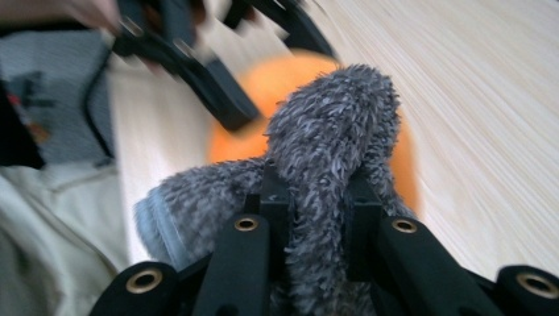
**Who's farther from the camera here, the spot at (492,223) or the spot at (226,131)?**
spot at (492,223)

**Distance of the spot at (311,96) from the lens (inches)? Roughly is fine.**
3

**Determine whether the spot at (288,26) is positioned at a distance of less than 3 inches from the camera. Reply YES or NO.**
NO.

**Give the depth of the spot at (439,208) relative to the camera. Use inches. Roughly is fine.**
9

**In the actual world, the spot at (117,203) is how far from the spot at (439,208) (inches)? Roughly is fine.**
12

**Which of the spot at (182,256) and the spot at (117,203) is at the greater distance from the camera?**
spot at (117,203)

